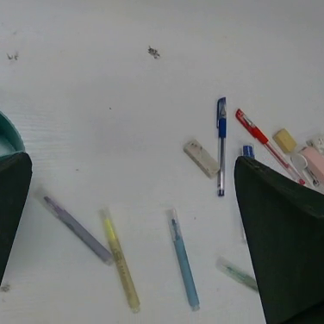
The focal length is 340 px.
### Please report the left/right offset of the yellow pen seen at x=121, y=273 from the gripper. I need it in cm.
1.9 centimeters to the left

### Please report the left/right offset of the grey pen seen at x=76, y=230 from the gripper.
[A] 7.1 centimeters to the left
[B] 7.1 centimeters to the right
A

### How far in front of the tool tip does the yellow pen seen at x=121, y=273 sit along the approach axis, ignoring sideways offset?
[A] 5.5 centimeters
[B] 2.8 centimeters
B

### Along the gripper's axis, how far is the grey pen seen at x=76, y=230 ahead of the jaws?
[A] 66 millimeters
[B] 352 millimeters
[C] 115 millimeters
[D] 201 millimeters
A

